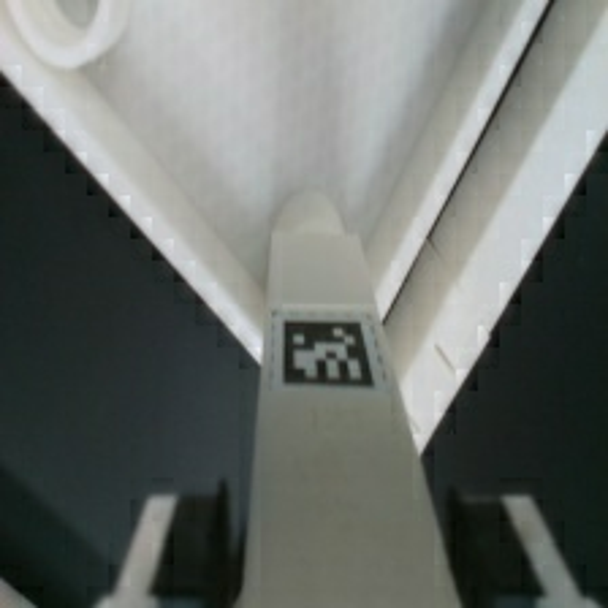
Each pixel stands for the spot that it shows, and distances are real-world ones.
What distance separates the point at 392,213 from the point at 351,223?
0.018 metres

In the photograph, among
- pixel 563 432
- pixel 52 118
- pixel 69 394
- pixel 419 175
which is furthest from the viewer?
pixel 563 432

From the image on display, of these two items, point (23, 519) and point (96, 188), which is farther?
point (23, 519)

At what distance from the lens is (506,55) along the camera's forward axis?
14.8cm

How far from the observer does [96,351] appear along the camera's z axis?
18.6cm

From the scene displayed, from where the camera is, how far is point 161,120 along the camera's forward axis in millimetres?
165

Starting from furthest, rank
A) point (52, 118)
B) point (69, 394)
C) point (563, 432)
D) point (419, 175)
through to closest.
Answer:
point (563, 432)
point (69, 394)
point (419, 175)
point (52, 118)

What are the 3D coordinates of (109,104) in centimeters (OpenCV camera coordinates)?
(-7.4, -4.1, 16.2)

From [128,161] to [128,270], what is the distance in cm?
3.8

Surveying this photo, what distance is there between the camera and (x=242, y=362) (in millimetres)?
194

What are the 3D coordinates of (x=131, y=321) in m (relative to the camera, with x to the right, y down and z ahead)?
(-0.076, 0.005, 0.184)

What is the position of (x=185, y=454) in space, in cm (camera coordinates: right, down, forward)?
(-5.7, 4.1, 20.2)

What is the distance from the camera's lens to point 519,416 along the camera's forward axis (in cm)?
21.5

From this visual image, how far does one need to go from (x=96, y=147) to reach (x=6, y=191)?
0.057m

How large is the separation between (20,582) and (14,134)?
12.5 centimetres

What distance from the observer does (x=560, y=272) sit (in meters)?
0.199

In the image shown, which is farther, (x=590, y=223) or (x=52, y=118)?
(x=590, y=223)

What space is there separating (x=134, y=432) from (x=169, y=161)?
0.075 meters

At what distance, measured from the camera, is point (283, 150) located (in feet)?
0.565

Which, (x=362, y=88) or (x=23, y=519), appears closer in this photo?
(x=362, y=88)

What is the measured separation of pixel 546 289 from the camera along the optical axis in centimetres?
20.0

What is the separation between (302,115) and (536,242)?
0.094 metres

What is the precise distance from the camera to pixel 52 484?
0.650 ft
